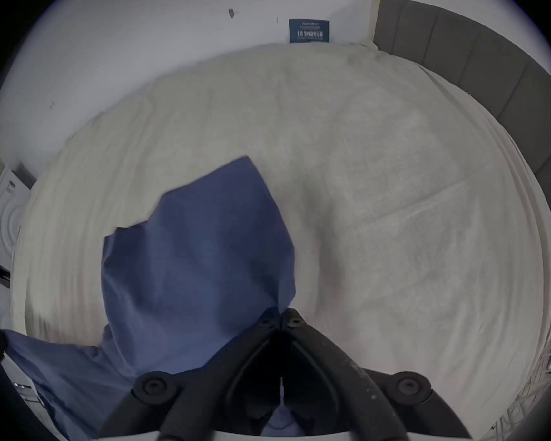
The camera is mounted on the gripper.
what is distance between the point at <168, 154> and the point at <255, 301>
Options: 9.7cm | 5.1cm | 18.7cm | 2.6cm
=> 18.7cm
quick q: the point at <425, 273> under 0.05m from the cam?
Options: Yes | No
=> No
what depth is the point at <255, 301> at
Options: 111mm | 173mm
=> 111mm
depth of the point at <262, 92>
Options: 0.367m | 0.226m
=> 0.226m
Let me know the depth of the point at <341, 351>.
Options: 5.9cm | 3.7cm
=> 5.9cm
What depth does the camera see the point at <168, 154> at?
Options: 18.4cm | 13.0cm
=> 18.4cm
